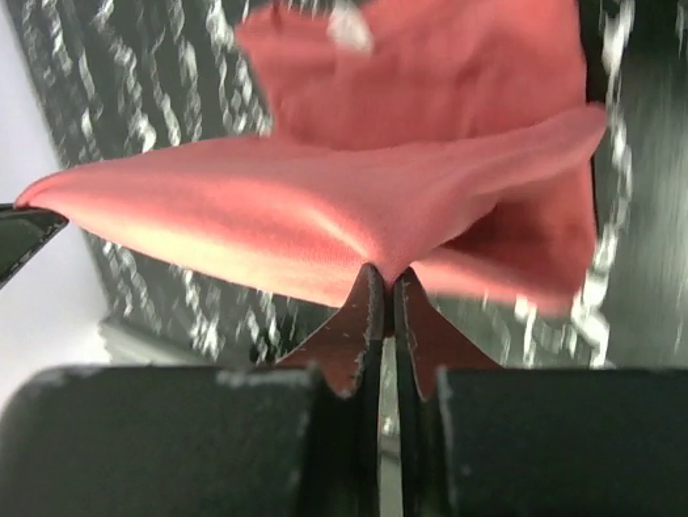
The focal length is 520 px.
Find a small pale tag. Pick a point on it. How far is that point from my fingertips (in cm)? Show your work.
Where the fingertips would meet: at (389, 274), depth ≈ 14.9 cm
Small pale tag: at (347, 30), depth ≈ 35.7 cm
Forward = object depth - fingertip depth = 35.7 - 14.9 = 20.8 cm
Right of the fingertips ≈ -3.2 cm
Down from the fingertips ≈ -14.2 cm
Distance = sqrt(forward^2 + right^2 + down^2) = sqrt(20.8^2 + (-3.2)^2 + (-14.2)^2) = 25.4 cm
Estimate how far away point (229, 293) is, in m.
0.580
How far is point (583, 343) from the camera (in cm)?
35.2
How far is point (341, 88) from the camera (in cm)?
36.5
